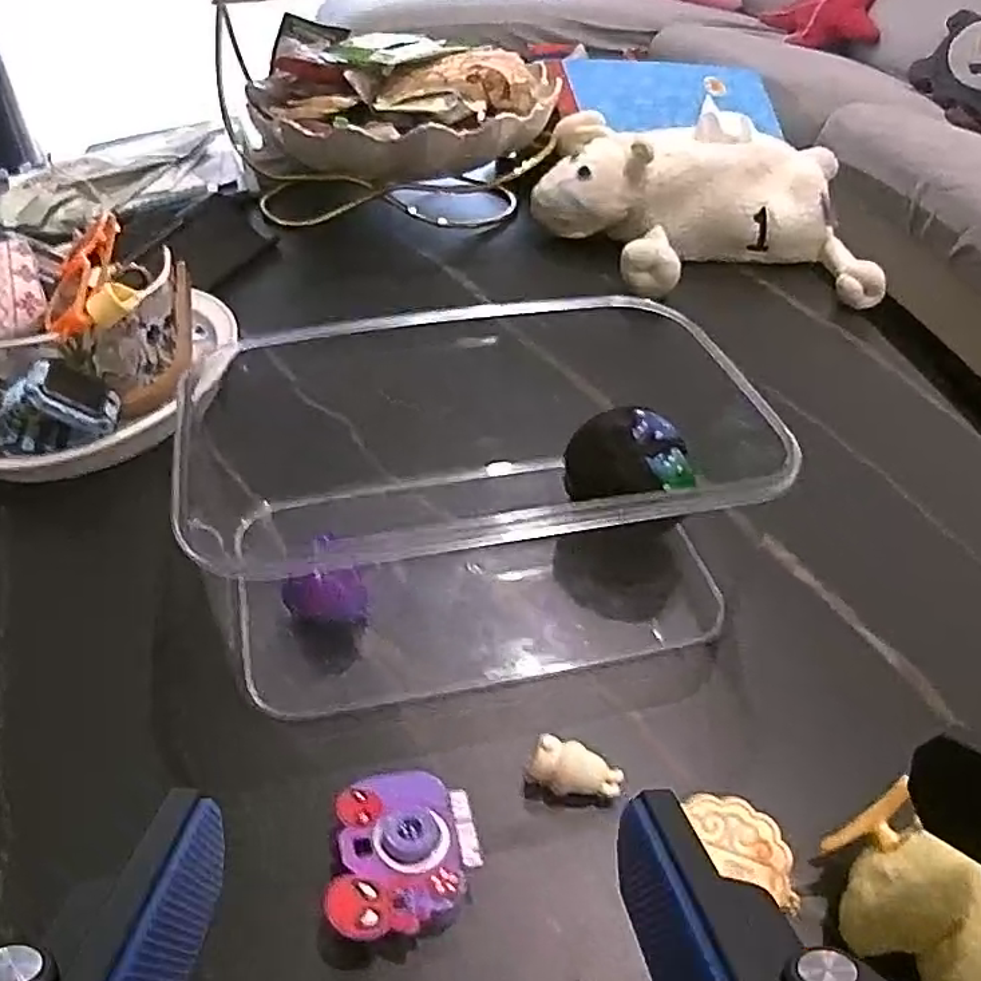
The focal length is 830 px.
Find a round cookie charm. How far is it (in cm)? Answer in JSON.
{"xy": [744, 842], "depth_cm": 26.7}
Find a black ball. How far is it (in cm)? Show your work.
Pixel: (624, 454)
Endpoints: (563, 458), (686, 444)
Apparent span = sqrt((686 - 563)^2 + (458 - 444)^2) = 124 px
Real span: about 5.7 cm
Distance from the camera = focal length * real span / apparent span = 830 * 5.7 / 124 = 38.2 cm
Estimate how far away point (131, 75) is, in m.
2.167
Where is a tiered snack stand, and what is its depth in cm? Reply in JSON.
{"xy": [390, 106], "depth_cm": 57.3}
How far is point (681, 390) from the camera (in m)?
0.374
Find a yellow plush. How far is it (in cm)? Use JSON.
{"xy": [938, 909], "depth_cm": 21.9}
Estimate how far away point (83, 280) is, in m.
0.417
